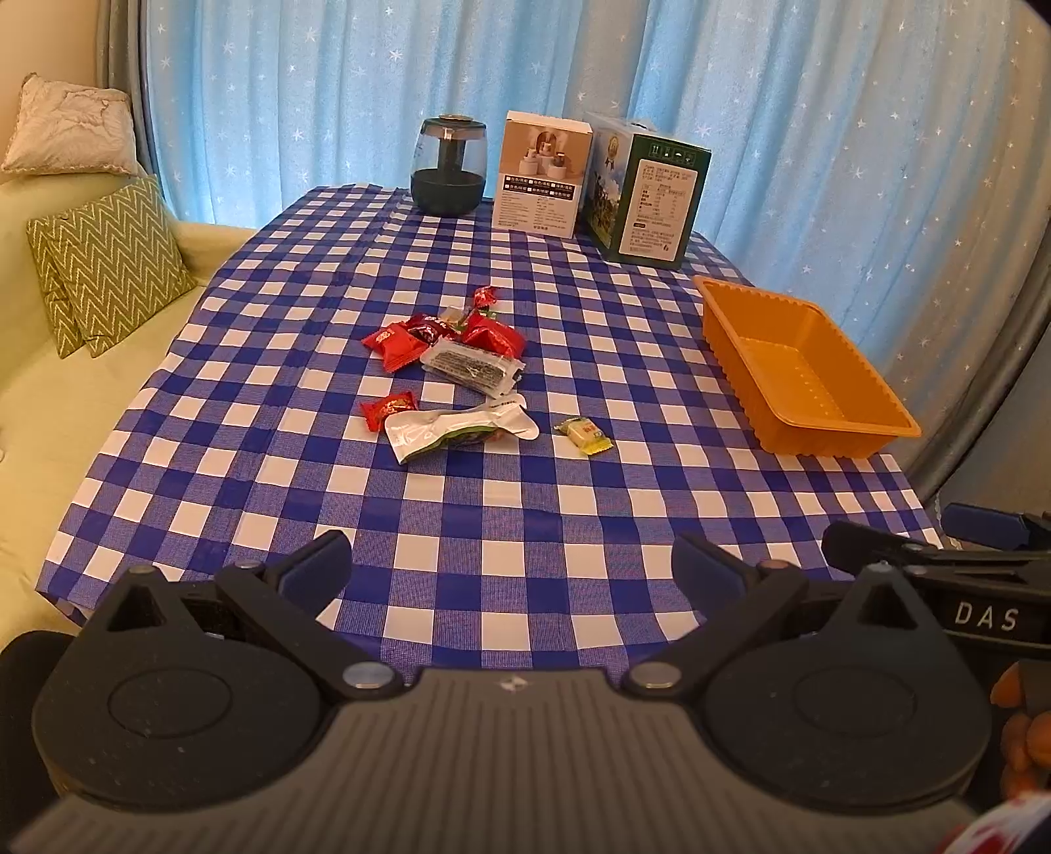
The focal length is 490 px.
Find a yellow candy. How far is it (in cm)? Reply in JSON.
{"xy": [584, 434], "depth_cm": 39.3}
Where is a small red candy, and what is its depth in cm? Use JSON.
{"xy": [388, 409], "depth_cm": 37.8}
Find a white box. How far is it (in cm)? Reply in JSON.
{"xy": [542, 173], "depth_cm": 68.3}
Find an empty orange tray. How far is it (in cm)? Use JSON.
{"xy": [873, 429], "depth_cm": 36.9}
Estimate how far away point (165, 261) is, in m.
1.00
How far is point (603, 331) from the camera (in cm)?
54.2
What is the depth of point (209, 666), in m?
0.05
